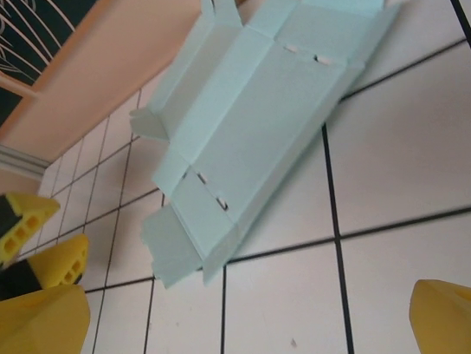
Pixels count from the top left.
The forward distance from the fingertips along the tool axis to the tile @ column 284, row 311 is 3.5 in.
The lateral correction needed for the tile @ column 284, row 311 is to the right.
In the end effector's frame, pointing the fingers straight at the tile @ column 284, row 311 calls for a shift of 1.0 in right and 4.1 in down.
